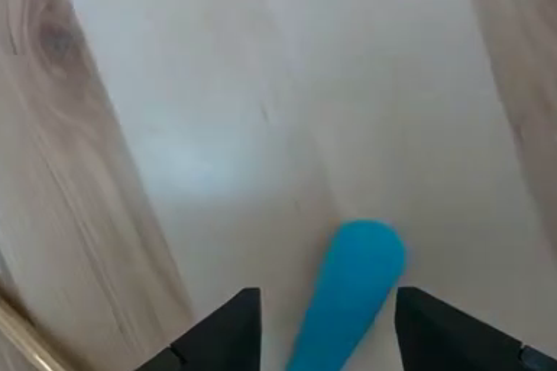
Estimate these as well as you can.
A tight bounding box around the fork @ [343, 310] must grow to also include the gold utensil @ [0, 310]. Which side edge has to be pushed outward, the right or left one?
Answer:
left
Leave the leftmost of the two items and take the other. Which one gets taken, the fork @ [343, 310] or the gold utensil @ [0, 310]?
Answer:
the fork
